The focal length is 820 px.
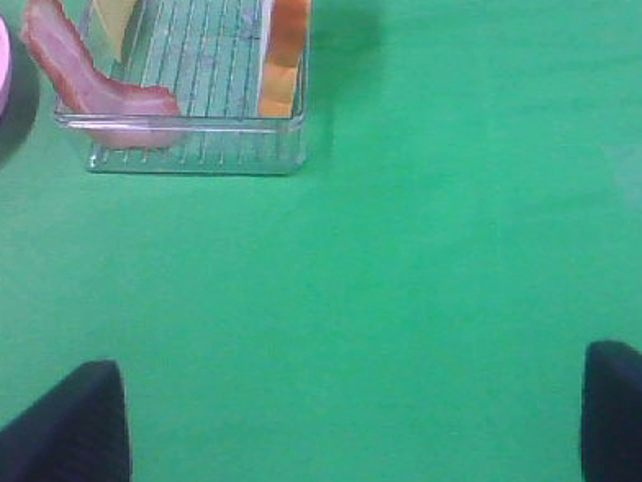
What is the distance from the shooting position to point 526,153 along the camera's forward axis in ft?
1.570

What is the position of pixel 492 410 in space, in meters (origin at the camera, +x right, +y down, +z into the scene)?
(0.080, 0.079, 0.385)

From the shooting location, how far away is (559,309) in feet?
1.367

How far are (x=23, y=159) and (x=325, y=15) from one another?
217 mm

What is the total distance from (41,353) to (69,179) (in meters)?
0.108

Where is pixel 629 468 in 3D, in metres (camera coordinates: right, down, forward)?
(0.039, 0.028, 0.105)

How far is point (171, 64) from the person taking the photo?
0.518 m

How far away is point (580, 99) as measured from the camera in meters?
0.506

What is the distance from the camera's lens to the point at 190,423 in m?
0.380

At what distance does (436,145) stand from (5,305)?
25.0 cm

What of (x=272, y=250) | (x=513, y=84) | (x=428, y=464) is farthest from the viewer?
(x=513, y=84)

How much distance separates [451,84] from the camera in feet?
1.682

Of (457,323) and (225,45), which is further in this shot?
(225,45)

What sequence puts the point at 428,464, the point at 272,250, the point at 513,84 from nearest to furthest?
1. the point at 428,464
2. the point at 272,250
3. the point at 513,84

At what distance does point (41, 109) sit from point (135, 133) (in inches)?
2.98

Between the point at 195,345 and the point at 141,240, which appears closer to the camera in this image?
the point at 195,345

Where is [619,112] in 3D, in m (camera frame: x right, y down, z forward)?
(0.185, -0.079, 0.500)

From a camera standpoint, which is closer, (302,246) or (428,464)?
(428,464)

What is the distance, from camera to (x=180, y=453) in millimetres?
372

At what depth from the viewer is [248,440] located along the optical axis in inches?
14.78

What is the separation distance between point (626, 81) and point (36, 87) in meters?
0.369

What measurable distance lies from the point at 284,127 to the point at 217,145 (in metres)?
0.044

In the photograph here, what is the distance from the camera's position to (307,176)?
1.529 ft
